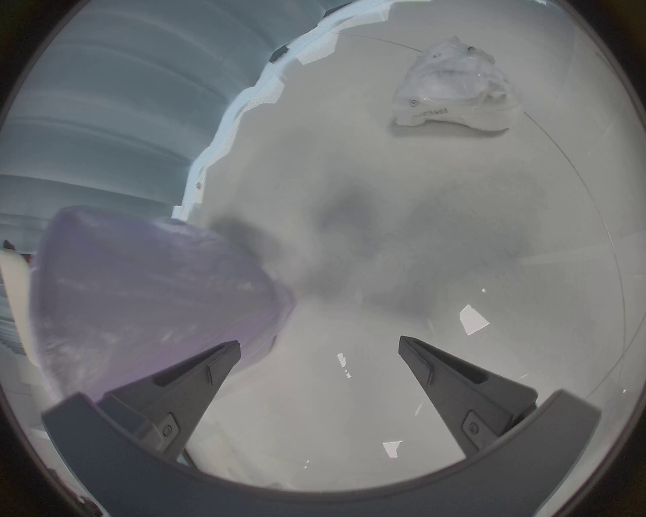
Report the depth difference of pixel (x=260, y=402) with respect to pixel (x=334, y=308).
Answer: 6.5 centimetres.
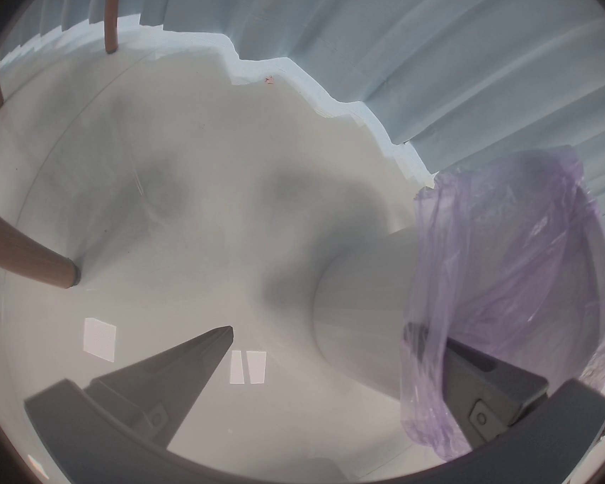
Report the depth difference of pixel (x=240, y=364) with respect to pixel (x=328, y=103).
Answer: -18.2 centimetres.
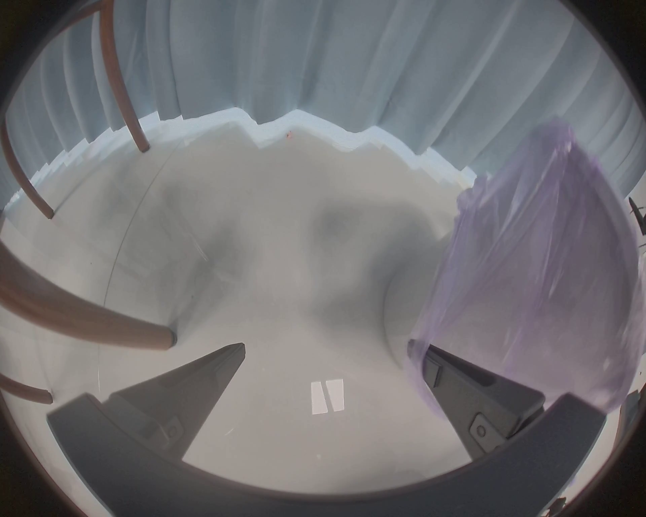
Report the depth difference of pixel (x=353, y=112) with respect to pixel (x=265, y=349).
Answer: 13.8 centimetres.
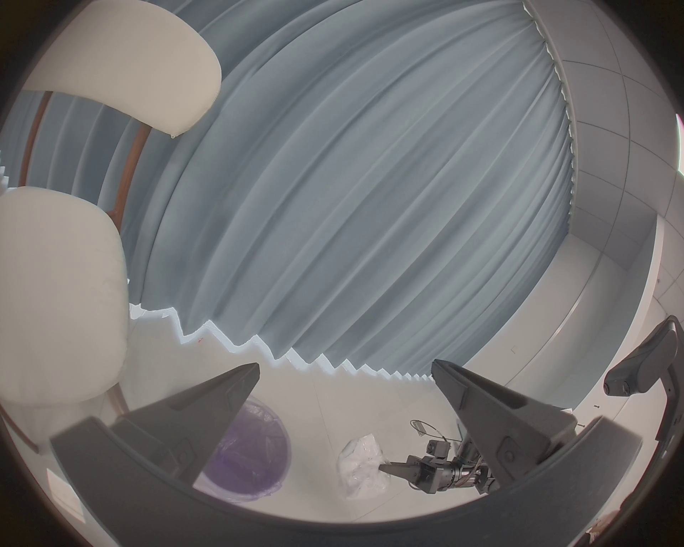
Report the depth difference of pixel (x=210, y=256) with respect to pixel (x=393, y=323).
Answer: -54.2 centimetres.
